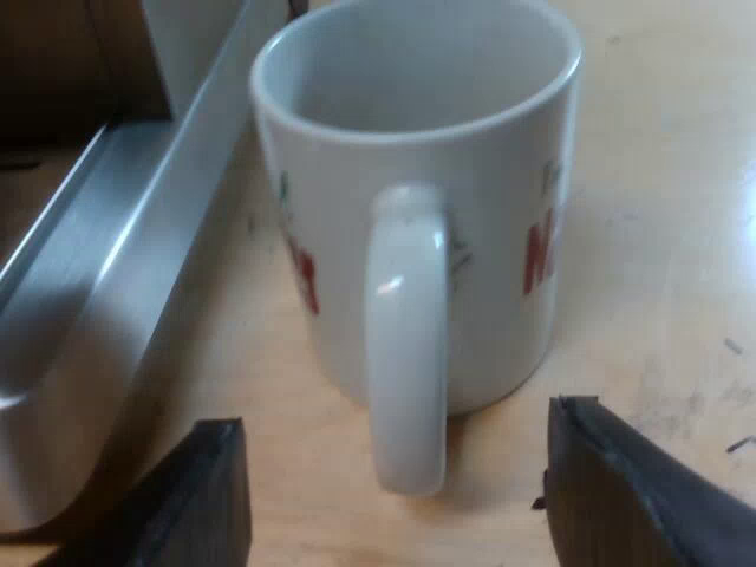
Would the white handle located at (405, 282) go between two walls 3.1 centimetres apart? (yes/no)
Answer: Yes
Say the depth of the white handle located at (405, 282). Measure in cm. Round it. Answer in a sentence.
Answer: The distance between the lens and the white handle located at (405, 282) is 14 centimetres.
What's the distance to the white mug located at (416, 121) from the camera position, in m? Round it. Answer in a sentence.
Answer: The distance between the lens and the white mug located at (416, 121) is 0.22 metres.
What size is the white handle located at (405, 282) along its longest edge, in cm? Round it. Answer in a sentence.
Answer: A ruler laid along the white handle located at (405, 282) would read about 7 centimetres.
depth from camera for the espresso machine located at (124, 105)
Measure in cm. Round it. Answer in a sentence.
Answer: The distance from the camera to the espresso machine located at (124, 105) is 25 centimetres.
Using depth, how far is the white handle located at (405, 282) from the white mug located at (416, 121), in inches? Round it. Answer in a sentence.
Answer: The vector from the white handle located at (405, 282) to the white mug located at (416, 121) has a length of 4 inches.
